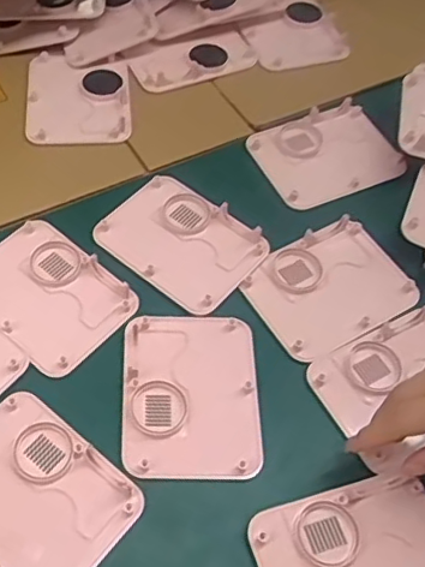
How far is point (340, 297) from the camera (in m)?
0.550
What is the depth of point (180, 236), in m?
0.567
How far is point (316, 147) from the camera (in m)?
0.627
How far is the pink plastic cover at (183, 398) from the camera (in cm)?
50.0
